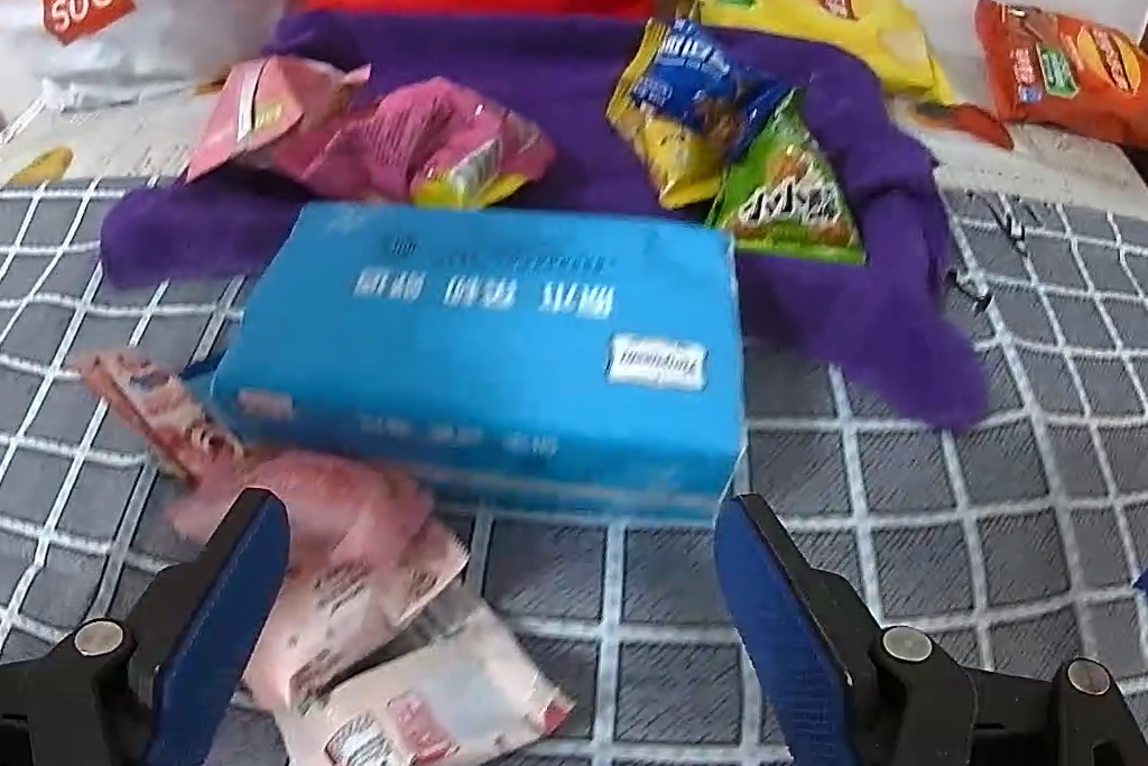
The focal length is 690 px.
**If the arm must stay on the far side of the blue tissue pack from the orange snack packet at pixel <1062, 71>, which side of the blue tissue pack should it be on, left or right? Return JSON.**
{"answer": "left"}

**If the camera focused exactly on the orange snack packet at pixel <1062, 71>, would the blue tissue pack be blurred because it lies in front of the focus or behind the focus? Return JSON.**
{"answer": "in front of the focus"}

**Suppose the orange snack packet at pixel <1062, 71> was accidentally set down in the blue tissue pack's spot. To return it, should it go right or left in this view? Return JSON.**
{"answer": "right"}

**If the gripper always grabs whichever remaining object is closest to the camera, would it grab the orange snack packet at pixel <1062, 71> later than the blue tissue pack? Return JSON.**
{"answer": "yes"}

